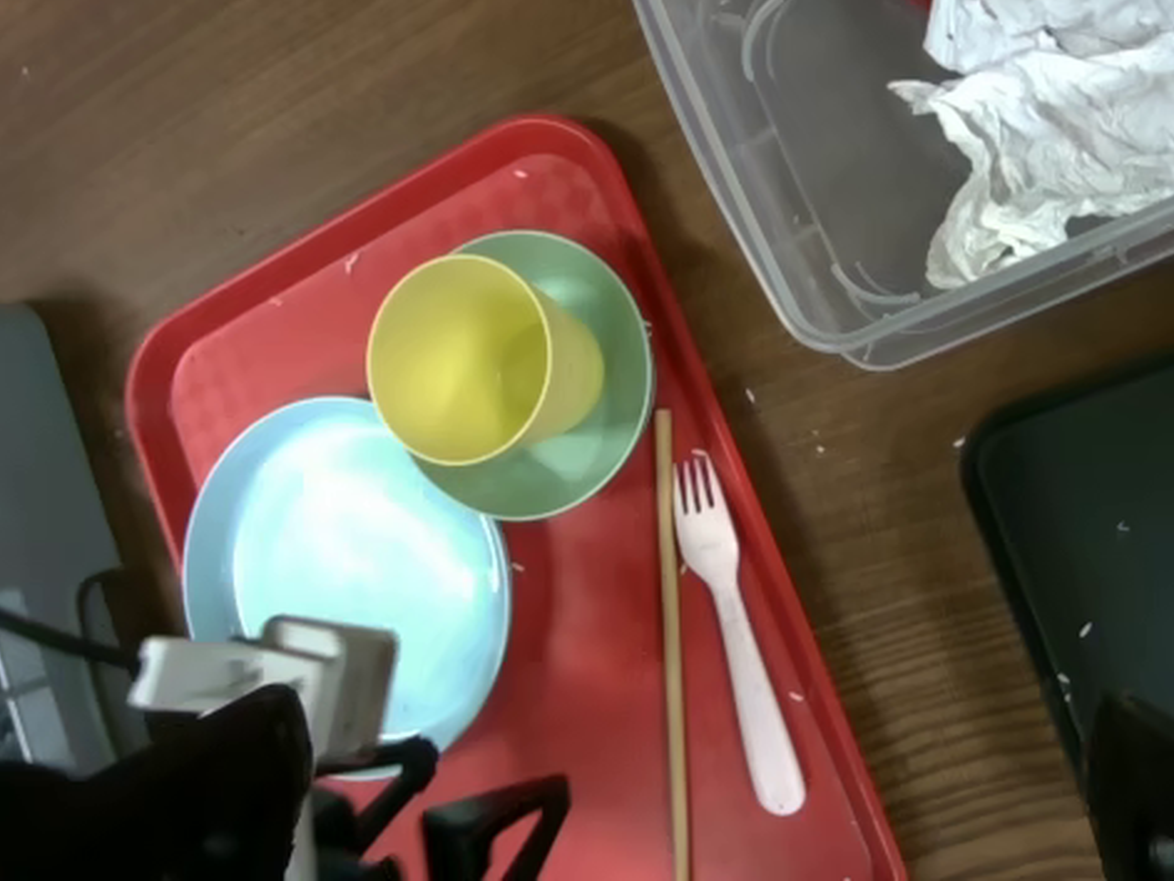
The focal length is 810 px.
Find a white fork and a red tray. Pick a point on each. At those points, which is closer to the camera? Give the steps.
White fork: at (710, 546), depth ≈ 35.2 cm
Red tray: at (257, 349), depth ≈ 42.0 cm
Depths: 35.2 < 42.0
Answer: white fork
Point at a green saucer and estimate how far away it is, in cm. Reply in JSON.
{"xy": [548, 474], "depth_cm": 34.0}
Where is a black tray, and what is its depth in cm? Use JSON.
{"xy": [1118, 469], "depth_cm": 32.0}
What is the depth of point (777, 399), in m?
0.356
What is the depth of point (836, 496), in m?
0.350
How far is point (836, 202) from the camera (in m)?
0.344
